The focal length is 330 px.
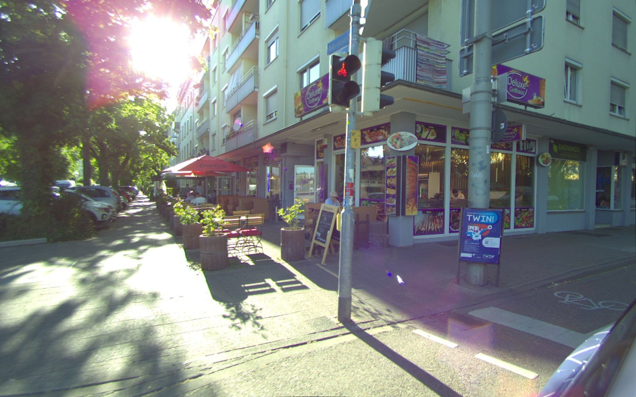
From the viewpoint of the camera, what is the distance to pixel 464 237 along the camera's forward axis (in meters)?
5.43

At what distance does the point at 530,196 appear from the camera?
1088 centimetres

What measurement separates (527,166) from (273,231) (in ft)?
28.7

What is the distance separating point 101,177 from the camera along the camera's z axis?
1022 inches

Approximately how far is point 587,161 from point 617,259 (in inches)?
292

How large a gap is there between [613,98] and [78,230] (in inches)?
780

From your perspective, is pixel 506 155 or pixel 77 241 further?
pixel 506 155

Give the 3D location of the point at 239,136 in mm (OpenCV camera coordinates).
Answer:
(-4401, -3308, 19511)

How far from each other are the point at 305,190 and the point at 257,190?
5242 millimetres

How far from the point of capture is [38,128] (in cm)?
806

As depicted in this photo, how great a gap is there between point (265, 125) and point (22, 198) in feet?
32.0

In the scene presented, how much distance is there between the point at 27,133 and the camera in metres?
8.44

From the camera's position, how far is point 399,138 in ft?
25.5

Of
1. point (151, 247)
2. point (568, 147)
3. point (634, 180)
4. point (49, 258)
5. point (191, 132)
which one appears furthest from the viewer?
point (191, 132)

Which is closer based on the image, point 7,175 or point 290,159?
point 7,175

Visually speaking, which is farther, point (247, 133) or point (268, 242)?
point (247, 133)

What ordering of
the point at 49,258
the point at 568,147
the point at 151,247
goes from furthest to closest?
the point at 568,147, the point at 151,247, the point at 49,258

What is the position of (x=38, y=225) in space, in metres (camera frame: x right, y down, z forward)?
(-7.71, 0.82, 9.20)

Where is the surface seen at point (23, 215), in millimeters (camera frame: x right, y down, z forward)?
(-8123, 570, 9192)

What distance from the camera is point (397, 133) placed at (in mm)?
7776

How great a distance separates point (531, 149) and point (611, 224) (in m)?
6.68

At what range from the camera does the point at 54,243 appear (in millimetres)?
8739

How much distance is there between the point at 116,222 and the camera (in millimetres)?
13980
